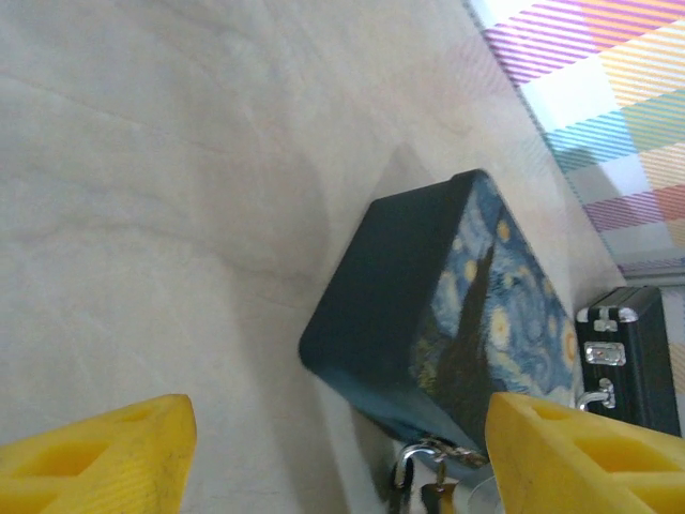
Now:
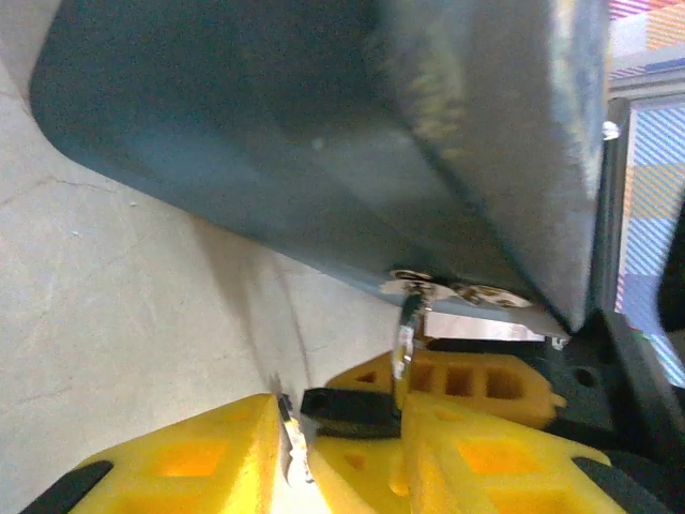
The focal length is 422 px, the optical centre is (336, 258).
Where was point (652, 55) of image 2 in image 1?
[682, 251]
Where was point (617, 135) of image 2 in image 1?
[635, 318]
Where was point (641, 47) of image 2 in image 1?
[670, 245]
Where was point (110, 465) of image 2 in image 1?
on the gripper
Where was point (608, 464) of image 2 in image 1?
on the gripper
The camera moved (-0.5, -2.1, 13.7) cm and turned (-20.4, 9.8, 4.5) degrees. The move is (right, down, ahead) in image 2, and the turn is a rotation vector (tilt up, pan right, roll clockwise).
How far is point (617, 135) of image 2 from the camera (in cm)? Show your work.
In image 1: (635, 318)
Lens distortion: small
Without the rotation = (635, 318) rotated by (20.4, -9.8, -4.5) degrees = (540, 148)
Parallax in x = 540 − 617 = -77 px
Pixels from centre = 540 − 336 = 204 px
Depth = (focal length × move right − pixels from centre × move ahead) ÷ parallax = (422 × (-0.5) − 204 × 13.7) ÷ (-77) = (-211 − 2794.8) ÷ (-77) = -3005.8 ÷ (-77) = 39.0 cm
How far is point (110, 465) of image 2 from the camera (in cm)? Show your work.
In image 1: it moves with the camera, so can't triangulate
Depth ≈ 6.2 cm
